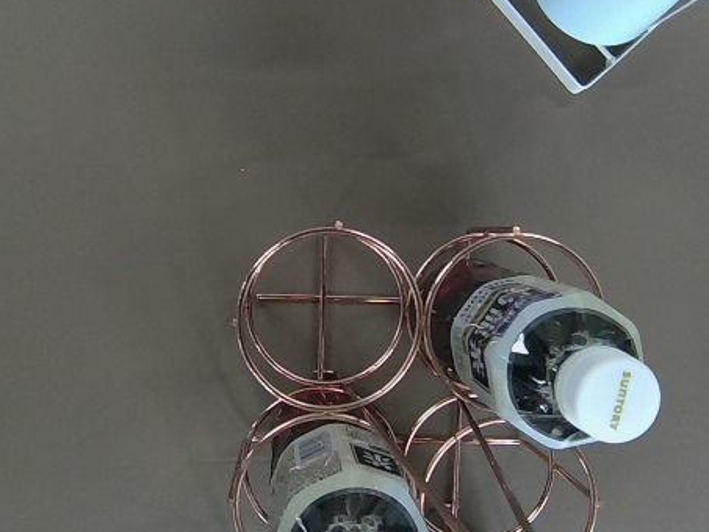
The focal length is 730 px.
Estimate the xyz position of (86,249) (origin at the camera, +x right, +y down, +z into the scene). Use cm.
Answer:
(-16.5, -1.0, 44.4)

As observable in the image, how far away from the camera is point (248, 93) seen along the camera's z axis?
0.448 meters

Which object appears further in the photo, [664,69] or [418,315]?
[664,69]

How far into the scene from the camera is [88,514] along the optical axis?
450 millimetres

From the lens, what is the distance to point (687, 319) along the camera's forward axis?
47.4cm

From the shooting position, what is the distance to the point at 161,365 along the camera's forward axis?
0.450 m

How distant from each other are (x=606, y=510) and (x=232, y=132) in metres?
0.342

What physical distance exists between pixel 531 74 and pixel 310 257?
179 mm

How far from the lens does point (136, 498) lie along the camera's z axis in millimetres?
452

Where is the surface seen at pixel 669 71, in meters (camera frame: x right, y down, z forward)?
(0.198, -0.123, 0.467)

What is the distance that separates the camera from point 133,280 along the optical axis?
447 millimetres

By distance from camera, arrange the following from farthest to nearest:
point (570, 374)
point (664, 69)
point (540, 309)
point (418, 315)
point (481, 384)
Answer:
point (664, 69) > point (418, 315) > point (481, 384) > point (540, 309) > point (570, 374)

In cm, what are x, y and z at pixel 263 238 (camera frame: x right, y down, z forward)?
(-5.7, -1.7, 45.3)

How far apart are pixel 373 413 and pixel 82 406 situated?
0.181 metres

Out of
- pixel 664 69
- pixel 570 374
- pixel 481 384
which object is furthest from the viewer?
pixel 664 69

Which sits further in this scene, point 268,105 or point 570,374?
point 268,105

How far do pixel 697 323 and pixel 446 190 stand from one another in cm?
18.4

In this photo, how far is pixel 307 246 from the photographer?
0.455 m

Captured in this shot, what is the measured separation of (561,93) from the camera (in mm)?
461

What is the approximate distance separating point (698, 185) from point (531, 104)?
0.120 meters

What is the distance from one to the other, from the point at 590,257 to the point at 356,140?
0.547 feet

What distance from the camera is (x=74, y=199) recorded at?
0.443m

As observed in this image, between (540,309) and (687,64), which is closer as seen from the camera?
(540,309)
